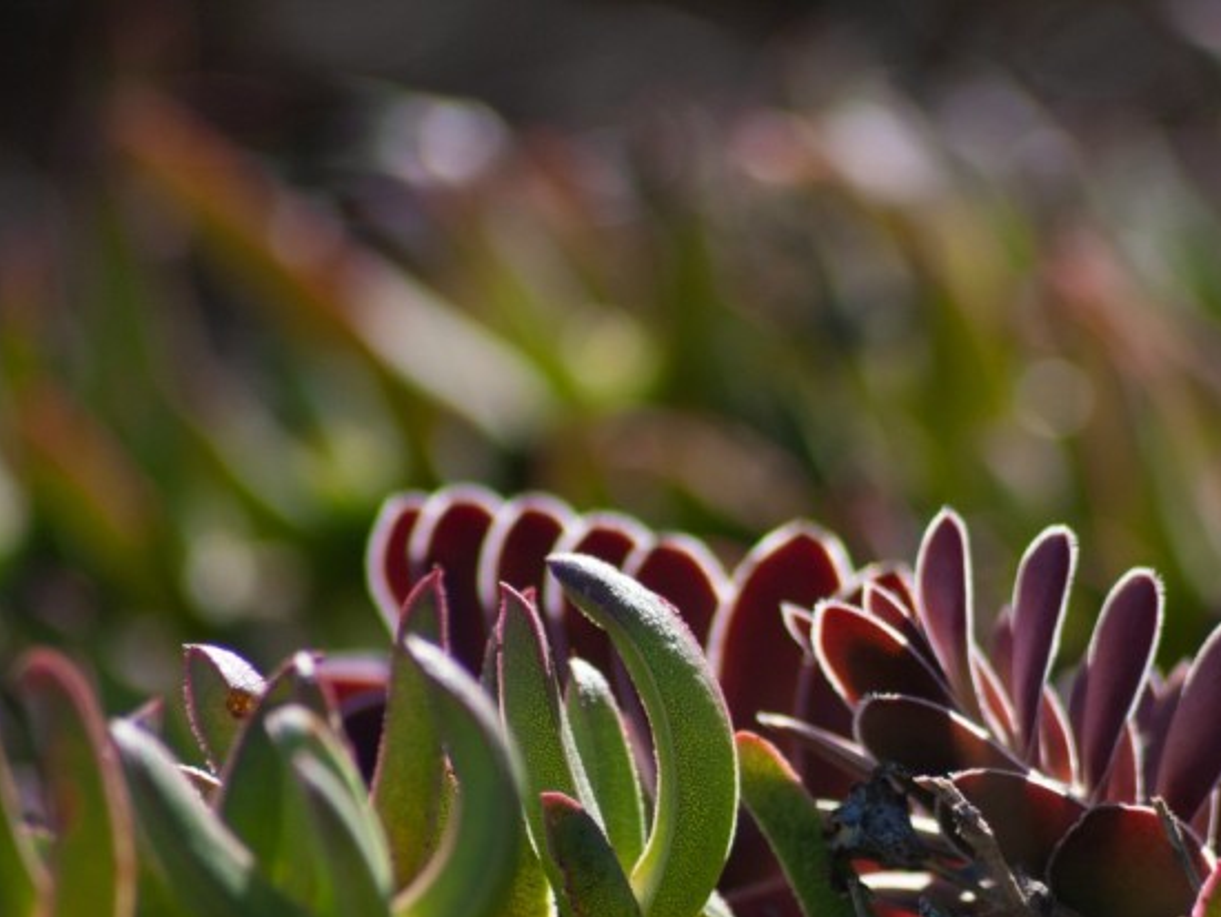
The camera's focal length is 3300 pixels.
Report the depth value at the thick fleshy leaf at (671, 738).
Estimated at 39.7 cm.
